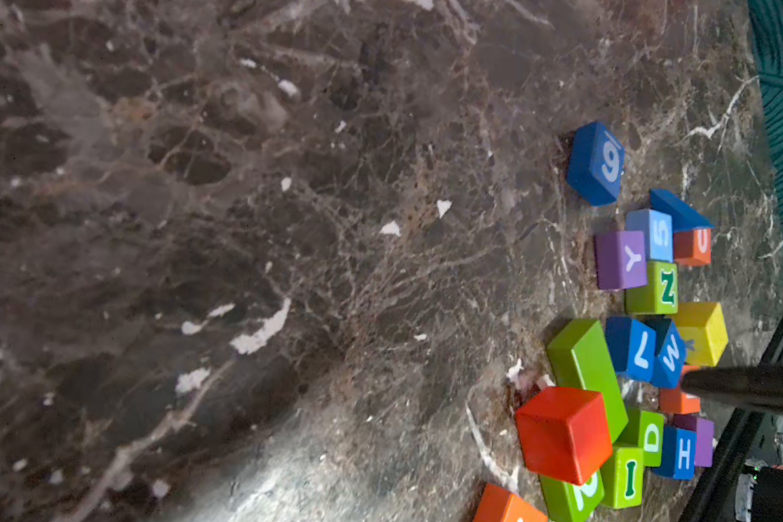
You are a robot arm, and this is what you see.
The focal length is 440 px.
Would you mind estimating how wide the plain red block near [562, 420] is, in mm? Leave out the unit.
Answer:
38
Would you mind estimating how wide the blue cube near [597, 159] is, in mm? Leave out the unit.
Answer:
30
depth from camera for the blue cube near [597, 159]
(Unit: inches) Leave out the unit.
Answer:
8.9
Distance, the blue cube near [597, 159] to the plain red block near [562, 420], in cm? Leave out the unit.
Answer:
12.7
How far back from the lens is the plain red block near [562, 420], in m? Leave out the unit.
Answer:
0.183
